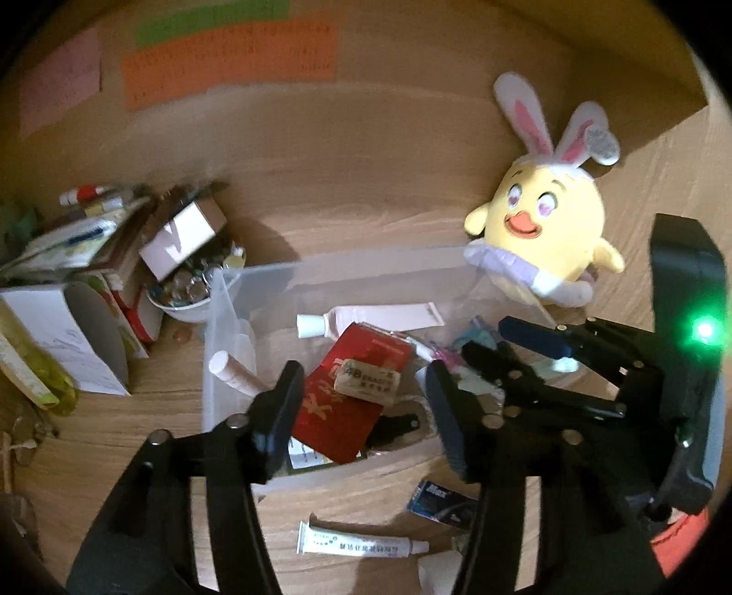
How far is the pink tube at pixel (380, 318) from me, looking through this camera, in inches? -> ~10.5 in
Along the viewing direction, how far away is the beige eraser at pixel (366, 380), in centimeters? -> ~17.9 cm
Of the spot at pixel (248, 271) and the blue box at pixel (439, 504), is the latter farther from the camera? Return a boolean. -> False
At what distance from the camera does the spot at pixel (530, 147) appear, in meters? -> ~0.272 m
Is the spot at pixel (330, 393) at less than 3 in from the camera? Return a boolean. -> False
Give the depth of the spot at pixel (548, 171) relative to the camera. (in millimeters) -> ~233 mm
